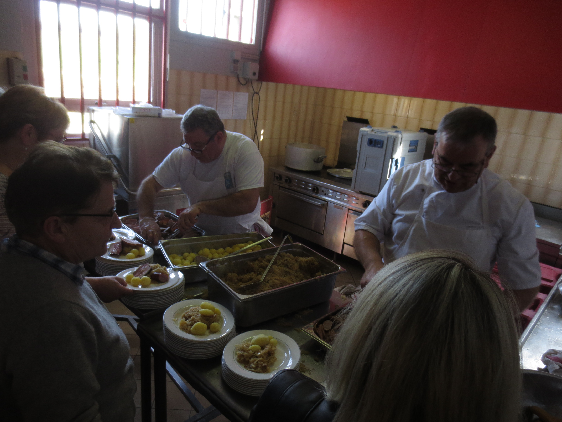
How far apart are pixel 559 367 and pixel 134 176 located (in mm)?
3451

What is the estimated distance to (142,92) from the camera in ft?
13.4

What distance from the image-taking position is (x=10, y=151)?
1900 mm

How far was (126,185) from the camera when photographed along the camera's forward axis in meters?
3.66

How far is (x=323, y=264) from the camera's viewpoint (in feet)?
6.37

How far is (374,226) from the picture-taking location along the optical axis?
2.20 meters

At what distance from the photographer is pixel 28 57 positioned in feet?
10.5

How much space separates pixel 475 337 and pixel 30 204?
1141 millimetres

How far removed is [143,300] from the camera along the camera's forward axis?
167 centimetres

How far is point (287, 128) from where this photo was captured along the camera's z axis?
5.52 metres

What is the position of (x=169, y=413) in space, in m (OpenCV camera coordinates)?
(-0.75, 1.36, 2.51)

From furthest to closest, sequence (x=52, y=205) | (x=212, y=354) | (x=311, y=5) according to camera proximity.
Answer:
1. (x=311, y=5)
2. (x=212, y=354)
3. (x=52, y=205)

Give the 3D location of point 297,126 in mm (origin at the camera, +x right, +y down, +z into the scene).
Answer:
(250, -1283, 5645)

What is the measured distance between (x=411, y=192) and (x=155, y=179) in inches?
76.7

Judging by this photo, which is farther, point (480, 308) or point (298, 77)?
point (298, 77)

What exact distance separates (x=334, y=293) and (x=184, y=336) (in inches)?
34.4

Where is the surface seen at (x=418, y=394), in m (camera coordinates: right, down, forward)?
(0.25, 0.33, 0.68)

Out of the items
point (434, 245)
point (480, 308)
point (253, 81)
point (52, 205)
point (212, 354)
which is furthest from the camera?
point (253, 81)

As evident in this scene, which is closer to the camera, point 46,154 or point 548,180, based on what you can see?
point 46,154

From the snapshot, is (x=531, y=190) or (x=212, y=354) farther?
(x=531, y=190)

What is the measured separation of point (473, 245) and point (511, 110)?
2965 millimetres

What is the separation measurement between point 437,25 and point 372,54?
23.3 inches

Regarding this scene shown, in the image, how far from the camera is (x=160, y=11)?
392 centimetres
